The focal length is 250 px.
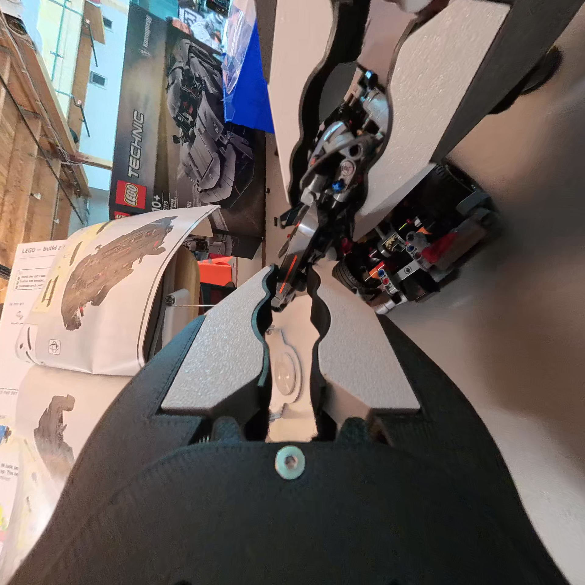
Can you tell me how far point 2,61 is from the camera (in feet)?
11.473

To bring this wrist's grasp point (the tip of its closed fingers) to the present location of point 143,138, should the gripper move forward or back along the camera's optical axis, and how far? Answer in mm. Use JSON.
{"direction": "forward", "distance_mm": 260}

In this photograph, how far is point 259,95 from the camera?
0.404 m

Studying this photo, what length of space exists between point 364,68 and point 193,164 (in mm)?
318

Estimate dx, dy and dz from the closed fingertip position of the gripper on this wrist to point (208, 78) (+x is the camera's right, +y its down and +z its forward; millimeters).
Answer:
(-165, -407, 333)

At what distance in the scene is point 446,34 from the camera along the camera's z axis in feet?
0.235

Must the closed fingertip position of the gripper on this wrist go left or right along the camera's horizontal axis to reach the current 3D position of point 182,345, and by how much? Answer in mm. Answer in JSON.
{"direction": "left", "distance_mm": 36}

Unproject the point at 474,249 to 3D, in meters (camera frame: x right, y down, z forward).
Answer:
(0.130, -0.030, 0.175)

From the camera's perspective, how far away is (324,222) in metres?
0.126

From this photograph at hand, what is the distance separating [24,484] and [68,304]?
0.215 metres

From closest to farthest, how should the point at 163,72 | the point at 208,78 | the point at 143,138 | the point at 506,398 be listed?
the point at 506,398 < the point at 143,138 < the point at 163,72 < the point at 208,78

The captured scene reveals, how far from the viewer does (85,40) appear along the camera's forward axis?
4745mm

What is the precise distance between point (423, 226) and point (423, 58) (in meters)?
0.112

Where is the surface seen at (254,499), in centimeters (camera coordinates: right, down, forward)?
(-0.7, 3.7, 4.4)

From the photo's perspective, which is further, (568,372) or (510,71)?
(568,372)

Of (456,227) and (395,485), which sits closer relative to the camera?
(395,485)

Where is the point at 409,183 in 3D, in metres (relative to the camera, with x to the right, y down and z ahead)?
(0.051, -0.047, 0.106)

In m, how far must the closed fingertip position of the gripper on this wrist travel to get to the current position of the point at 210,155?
0.432

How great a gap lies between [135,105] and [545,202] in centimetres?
55.6

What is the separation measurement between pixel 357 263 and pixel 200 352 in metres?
0.177

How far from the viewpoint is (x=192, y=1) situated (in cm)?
225.2

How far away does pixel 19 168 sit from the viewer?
4.364 meters

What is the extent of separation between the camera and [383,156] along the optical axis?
102 mm

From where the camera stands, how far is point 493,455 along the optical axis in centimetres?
5.4

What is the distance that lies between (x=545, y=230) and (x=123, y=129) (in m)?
0.545

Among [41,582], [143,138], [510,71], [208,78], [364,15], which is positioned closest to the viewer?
[41,582]
